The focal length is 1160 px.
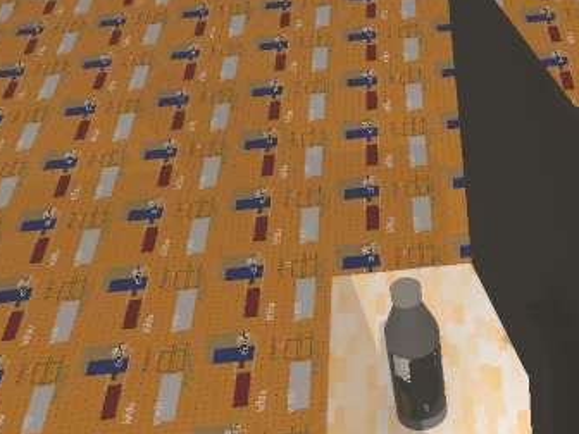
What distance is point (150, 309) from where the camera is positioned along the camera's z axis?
2.472m

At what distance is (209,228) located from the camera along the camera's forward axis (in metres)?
2.670

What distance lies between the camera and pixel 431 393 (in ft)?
3.790

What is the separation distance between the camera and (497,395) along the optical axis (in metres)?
1.203
